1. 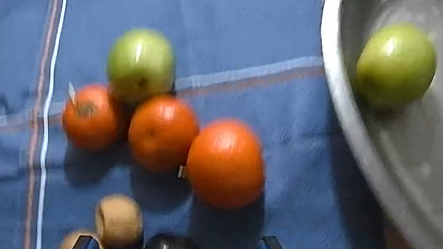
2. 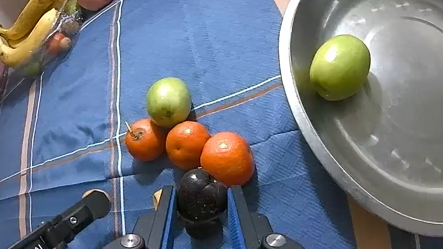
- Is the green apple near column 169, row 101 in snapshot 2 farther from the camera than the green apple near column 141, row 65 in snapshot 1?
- Yes.
